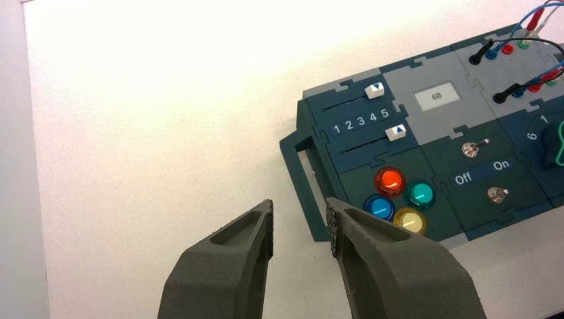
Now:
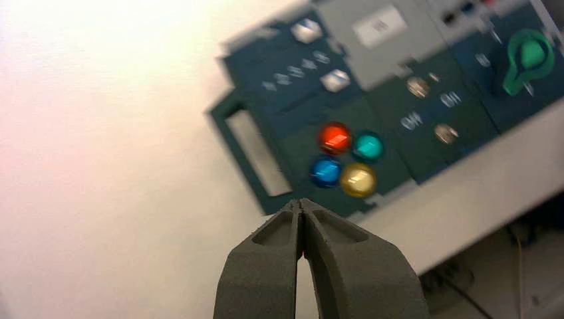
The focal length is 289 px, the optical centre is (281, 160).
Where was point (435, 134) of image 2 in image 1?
[487, 194]
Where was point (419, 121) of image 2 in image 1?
[469, 179]
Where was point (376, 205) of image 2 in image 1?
hidden
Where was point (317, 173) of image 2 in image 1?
[372, 210]
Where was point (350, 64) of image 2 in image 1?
[408, 120]
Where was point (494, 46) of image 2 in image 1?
[542, 126]
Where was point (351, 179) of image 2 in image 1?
[403, 222]
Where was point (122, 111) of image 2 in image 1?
[199, 136]
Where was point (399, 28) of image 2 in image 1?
[454, 100]
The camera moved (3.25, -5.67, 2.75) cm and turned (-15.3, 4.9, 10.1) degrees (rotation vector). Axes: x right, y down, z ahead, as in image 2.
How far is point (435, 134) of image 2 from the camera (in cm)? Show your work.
Same point in image 1: (487, 194)
Lens distortion: small
Corrected for the turn = (487, 194) rotated by (15.3, -4.9, -10.1) degrees = (451, 83)
Parallax in y = 83 - 134 = -51 px
Pixels from centre = 83 - 160 = -77 px
Depth = (focal length * move down - pixels from centre * move ahead) / parallax = (289 * (-5.67) - (-77) * 2.75) / (-51) = (-1638.63 - (-211.75)) / (-51) = -1426.88 / (-51) = 28.0 cm
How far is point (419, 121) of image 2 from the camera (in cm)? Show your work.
Same point in image 1: (469, 179)
Lens distortion: small
Corrected for the turn = (469, 179) rotated by (15.3, -4.9, -10.1) degrees = (435, 71)
Parallax in y = 71 - 121 = -50 px
Pixels from centre = 71 - 160 = -89 px
Depth = (focal length * move down - pixels from centre * move ahead) / parallax = (289 * (-5.67) - (-89) * 2.75) / (-50) = (-1638.63 - (-244.75)) / (-50) = -1393.88 / (-50) = 27.9 cm
